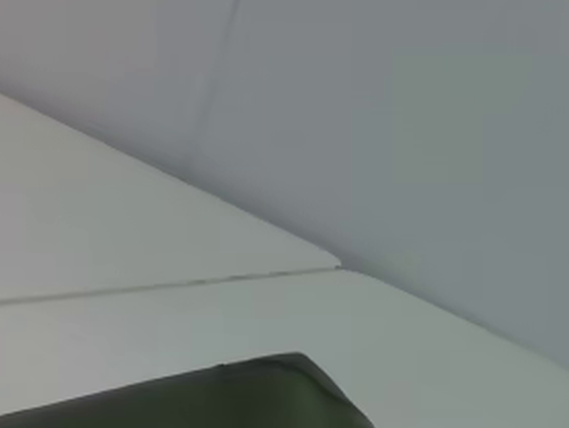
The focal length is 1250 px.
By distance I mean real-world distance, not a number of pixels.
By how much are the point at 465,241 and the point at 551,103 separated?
0.115 m

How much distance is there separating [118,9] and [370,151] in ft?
0.830

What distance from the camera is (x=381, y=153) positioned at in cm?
93.1

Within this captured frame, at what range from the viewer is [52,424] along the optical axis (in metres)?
0.473

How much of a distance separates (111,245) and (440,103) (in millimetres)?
278

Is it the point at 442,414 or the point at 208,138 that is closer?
the point at 442,414

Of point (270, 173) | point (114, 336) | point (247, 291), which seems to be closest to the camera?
point (114, 336)

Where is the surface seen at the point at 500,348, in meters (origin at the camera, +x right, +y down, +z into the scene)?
(0.148, 0.092, 0.848)

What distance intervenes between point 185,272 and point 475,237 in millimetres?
237

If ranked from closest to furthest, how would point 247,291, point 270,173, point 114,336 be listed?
point 114,336 < point 247,291 < point 270,173

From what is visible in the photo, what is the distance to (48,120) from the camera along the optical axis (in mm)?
1049

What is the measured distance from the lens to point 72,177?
2.933 feet

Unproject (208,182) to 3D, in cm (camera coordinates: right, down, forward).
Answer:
(-6.1, -2.5, 100.4)

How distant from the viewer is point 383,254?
0.930 meters

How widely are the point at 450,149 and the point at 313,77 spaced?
125mm

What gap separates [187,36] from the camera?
100.8 centimetres

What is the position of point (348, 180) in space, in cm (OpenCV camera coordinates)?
(4.8, -2.6, 94.3)

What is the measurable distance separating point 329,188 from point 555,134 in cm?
18.0

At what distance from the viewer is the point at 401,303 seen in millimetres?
881

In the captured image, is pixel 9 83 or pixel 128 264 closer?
pixel 128 264

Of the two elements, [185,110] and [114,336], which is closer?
[114,336]

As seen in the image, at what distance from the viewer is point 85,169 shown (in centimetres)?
93.0

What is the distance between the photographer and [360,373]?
692 millimetres
